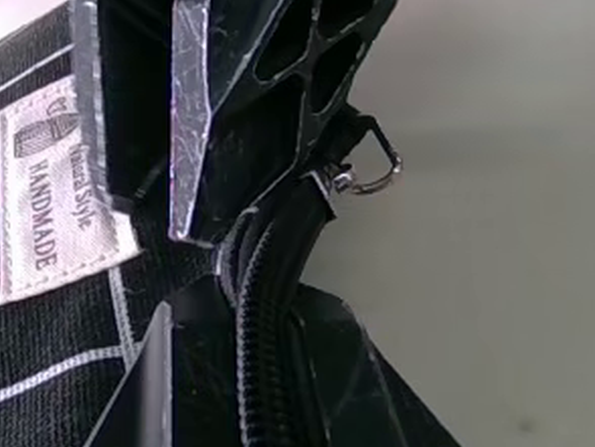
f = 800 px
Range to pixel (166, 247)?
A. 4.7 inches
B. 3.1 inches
A. 4.7 inches
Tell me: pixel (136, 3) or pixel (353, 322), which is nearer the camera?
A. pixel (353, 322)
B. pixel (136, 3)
A. pixel (353, 322)
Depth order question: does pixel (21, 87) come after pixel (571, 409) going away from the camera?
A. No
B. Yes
B. Yes
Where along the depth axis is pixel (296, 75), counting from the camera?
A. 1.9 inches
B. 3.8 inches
B. 3.8 inches
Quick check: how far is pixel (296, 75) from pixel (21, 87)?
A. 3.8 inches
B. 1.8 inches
A. 3.8 inches
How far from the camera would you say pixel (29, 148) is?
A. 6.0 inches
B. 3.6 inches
A. 6.0 inches
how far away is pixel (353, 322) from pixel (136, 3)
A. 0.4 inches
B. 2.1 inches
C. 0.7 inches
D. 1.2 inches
B. 2.1 inches
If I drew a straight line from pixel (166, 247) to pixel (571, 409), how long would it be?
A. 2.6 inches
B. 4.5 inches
A. 2.6 inches
